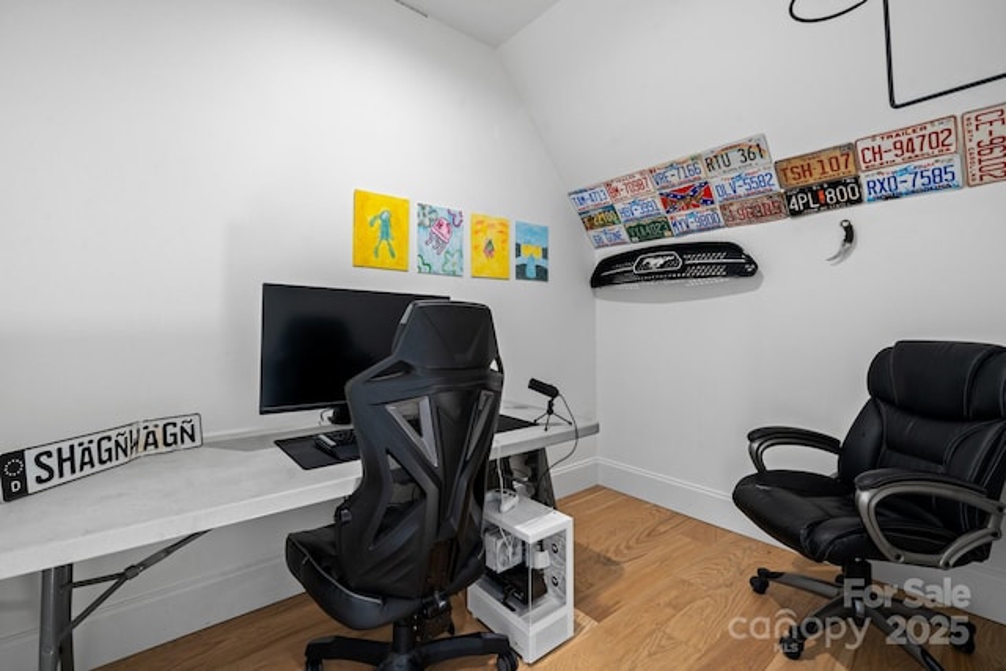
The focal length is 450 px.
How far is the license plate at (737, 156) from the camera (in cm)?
235.7
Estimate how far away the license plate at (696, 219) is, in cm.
270.1
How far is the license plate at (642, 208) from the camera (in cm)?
289.6
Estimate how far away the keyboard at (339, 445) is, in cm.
158.2
